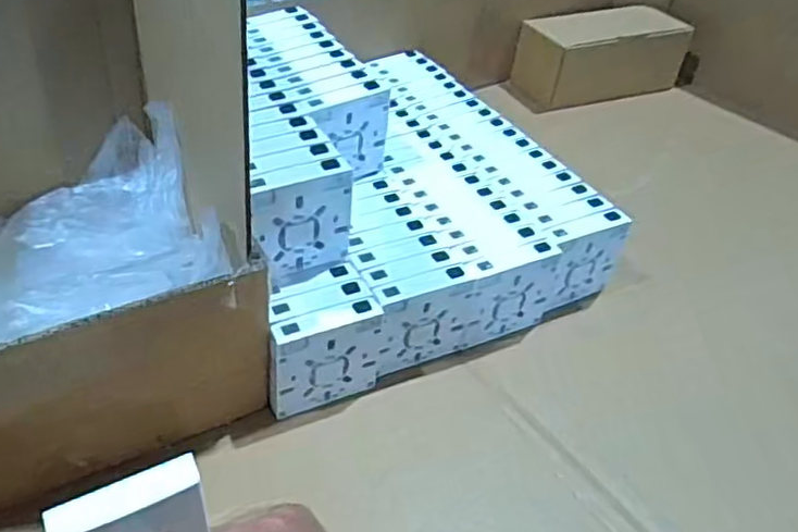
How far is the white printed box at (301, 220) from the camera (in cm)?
51.9
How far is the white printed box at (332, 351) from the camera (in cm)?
52.2
